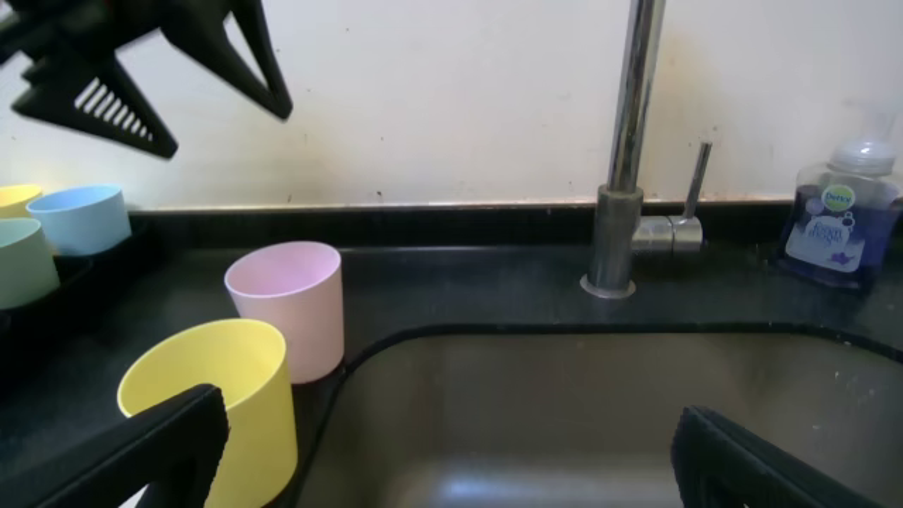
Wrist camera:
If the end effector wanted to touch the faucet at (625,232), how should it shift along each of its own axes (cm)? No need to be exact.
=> The fingertips will meet the faucet at (625,232) after a gripper-frame move of 14 cm to the right, 8 cm down and 27 cm forward.
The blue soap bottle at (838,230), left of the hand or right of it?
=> It's right for the blue soap bottle at (838,230).
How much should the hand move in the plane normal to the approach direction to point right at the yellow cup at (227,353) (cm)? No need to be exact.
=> The sideways and vertical offset from the gripper's axis to the yellow cup at (227,353) is 13 cm to the left and 10 cm down.
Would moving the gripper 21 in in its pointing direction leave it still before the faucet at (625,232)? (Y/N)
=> N
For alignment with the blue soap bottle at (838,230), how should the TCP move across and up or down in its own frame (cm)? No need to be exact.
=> The gripper should go 32 cm to the right and 9 cm down.
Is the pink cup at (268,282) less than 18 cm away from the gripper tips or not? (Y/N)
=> N
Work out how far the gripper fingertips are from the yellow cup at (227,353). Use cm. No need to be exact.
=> It measures 21 cm.
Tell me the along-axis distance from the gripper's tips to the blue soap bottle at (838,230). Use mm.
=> Still 289 mm.
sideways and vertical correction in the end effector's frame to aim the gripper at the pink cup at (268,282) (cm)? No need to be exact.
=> Aligning the claw with the pink cup at (268,282) in the gripper's own frame takes 13 cm to the left and 10 cm down.
